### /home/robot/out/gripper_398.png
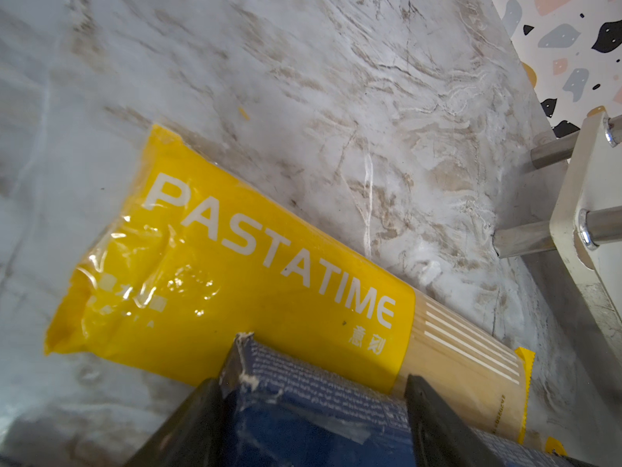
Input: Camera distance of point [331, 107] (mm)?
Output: 188 millimetres
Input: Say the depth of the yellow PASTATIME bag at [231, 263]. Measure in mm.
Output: 112 millimetres
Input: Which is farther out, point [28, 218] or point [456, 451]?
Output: point [28, 218]
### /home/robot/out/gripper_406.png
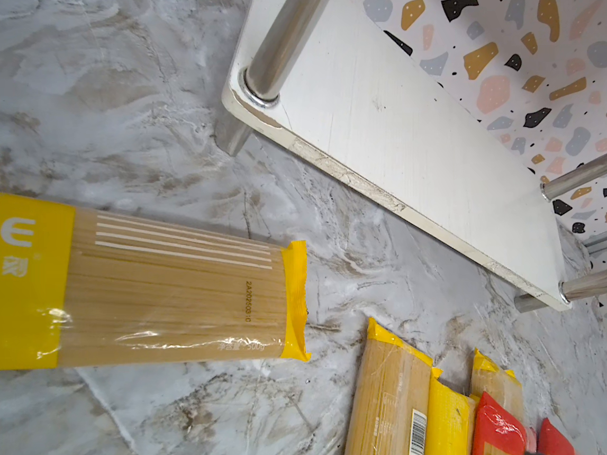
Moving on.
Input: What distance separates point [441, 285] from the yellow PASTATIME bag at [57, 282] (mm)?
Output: 364 millimetres
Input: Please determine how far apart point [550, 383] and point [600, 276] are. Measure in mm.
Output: 169 millimetres
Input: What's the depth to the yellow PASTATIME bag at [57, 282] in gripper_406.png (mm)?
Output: 198 millimetres
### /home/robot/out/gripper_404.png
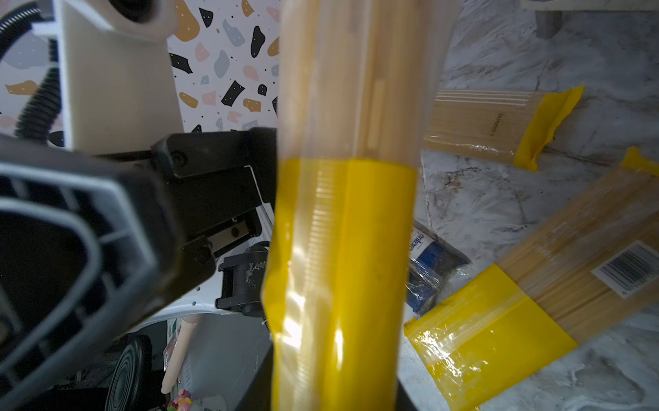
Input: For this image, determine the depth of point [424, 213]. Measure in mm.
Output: 322 millimetres
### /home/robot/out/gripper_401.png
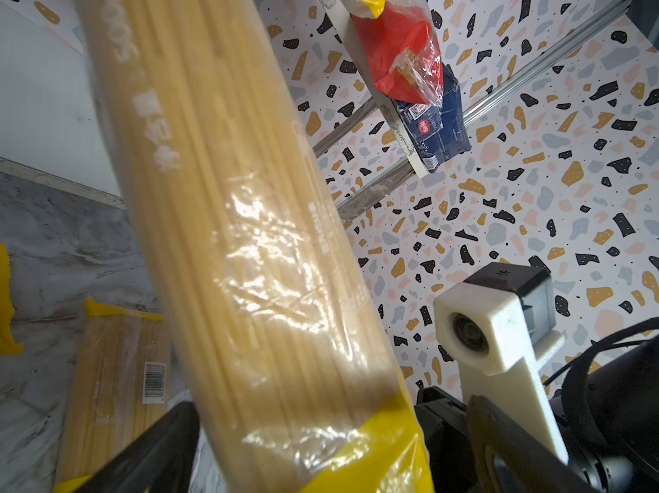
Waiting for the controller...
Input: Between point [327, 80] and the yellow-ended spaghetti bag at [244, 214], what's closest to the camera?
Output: the yellow-ended spaghetti bag at [244, 214]
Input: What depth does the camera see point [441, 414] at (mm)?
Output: 150 millimetres
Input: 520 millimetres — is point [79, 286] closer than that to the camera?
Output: yes
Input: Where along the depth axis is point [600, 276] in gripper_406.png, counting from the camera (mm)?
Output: 407 millimetres
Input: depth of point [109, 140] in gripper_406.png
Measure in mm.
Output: 272 millimetres
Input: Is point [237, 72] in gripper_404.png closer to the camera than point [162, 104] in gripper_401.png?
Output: no
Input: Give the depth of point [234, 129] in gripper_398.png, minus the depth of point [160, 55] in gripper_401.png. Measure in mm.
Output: 87 millimetres
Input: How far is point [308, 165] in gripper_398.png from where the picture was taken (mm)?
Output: 170 millimetres
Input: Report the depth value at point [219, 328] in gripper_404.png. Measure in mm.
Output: 569 millimetres
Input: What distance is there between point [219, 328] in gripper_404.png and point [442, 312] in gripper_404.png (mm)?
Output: 529 millimetres
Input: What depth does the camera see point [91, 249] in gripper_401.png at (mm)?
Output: 321 millimetres
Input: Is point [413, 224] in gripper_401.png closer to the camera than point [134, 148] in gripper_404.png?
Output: no
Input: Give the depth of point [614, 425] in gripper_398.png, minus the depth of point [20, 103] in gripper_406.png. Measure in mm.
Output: 57 millimetres
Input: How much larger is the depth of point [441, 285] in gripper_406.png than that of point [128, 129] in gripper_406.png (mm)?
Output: 127 millimetres
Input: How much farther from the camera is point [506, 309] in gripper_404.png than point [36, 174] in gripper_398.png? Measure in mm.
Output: 107 millimetres
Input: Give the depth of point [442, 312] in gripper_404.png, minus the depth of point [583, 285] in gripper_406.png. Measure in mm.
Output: -169 millimetres
